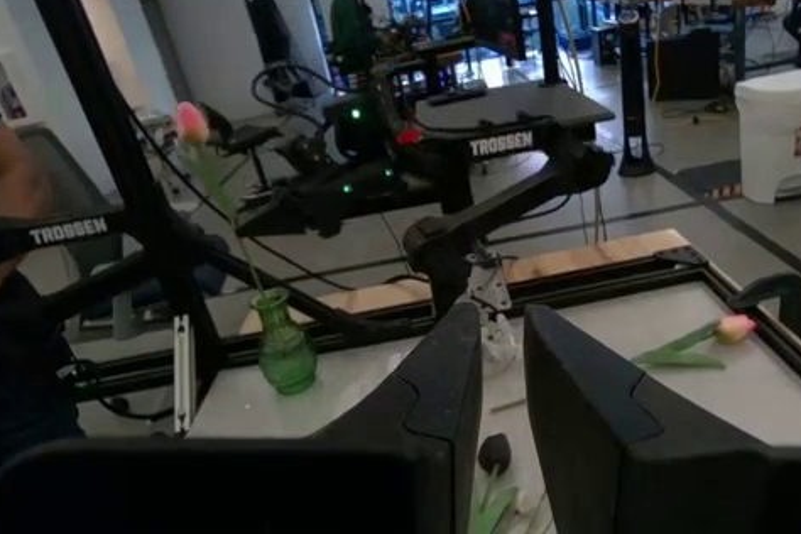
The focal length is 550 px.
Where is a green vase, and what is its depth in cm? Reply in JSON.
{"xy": [288, 355], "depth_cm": 69.1}
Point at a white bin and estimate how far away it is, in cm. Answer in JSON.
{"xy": [788, 102], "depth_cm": 262.8}
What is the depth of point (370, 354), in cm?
77.8
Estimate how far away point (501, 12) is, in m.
1.195
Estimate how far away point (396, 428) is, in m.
0.060
